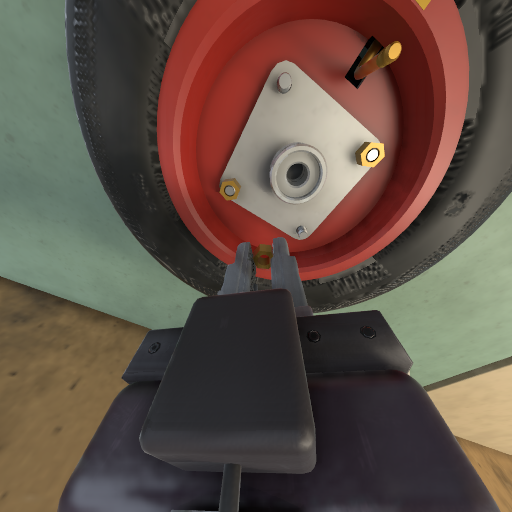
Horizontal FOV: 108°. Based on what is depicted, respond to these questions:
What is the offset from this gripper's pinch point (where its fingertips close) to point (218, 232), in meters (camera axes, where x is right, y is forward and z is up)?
(-0.048, 0.041, 0.024)

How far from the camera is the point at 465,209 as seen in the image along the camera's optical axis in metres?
0.15

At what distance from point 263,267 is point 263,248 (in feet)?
0.06

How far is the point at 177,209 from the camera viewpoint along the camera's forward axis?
6.79 inches

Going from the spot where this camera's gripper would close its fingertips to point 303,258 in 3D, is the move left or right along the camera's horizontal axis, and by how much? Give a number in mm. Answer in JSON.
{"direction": "right", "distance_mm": 50}

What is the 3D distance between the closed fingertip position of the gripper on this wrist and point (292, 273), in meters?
0.05

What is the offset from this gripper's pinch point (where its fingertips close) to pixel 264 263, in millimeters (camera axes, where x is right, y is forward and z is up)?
(0, 0, -8)

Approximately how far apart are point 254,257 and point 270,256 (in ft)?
0.04

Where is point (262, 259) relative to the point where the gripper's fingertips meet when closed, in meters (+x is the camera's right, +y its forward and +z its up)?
(-0.001, 0.005, -0.005)

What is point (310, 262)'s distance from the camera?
21.0 centimetres

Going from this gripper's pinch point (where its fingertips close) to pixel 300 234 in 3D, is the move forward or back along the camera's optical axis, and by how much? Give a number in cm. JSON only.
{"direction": "forward", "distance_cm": 3.5}

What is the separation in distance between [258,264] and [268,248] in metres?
0.02

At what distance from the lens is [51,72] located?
7.51 inches

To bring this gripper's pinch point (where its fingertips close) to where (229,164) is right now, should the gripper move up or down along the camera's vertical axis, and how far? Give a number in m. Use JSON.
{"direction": "up", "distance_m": 0.083}

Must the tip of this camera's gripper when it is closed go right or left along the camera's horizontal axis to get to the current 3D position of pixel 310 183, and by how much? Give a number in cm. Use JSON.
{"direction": "right", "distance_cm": 4.0}

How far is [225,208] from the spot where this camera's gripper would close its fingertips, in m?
0.08

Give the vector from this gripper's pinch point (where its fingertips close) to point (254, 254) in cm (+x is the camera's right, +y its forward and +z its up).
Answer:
(-0.8, -0.4, -0.1)

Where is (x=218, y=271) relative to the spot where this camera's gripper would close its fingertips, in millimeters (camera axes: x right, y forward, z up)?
(-50, 50, -20)

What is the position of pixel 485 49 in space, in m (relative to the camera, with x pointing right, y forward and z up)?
(0.132, 0.105, 0.119)

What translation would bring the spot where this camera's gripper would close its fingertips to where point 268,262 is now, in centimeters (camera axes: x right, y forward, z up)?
(0.4, -0.2, -0.8)
